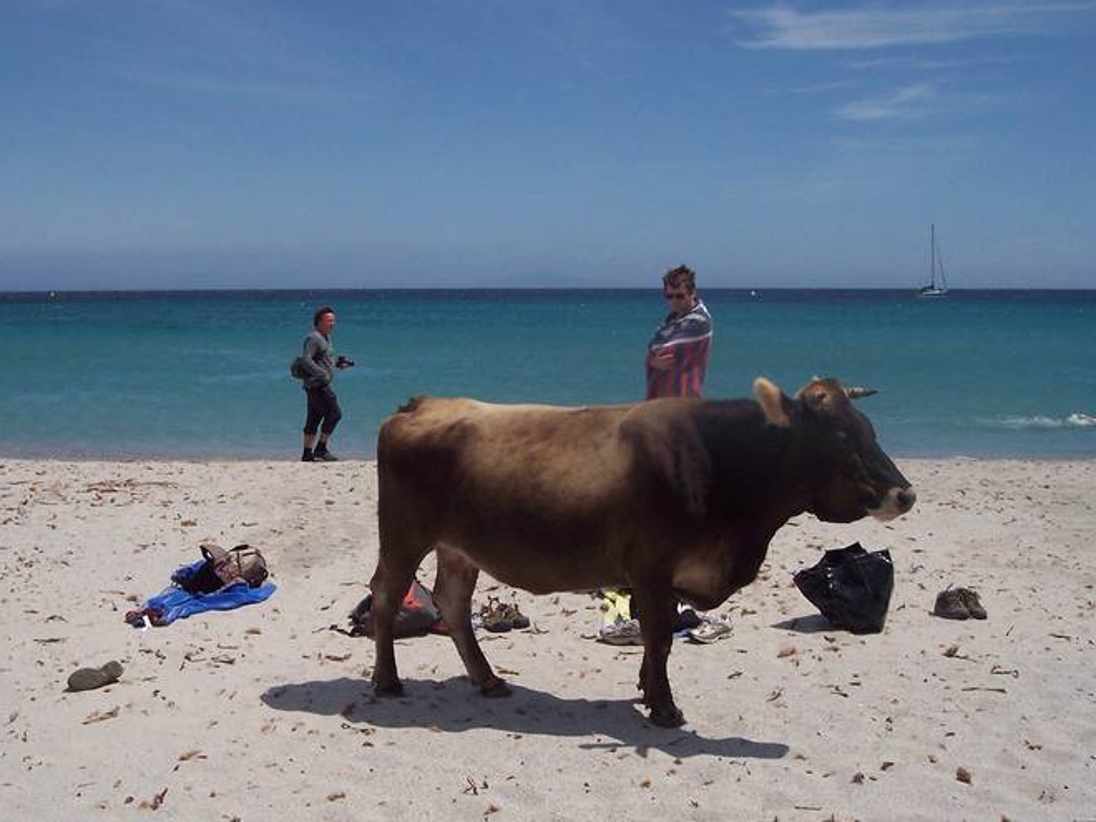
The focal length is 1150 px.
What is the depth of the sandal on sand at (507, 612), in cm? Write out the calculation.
Edges: (479, 621), (530, 621)
Physical size ~ 36.9 cm
Size in pixels = 530 - 479 = 51 px
Depth = focal length * physical size / size in pixels = 1150 * 36.9 / 51 = 832.1 cm
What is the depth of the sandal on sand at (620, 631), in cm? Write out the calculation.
Edges: (598, 634), (641, 634)
Physical size ~ 29.8 cm
Size in pixels = 641 - 598 = 43 px
Depth = focal length * physical size / size in pixels = 1150 * 29.8 / 43 = 797.0 cm
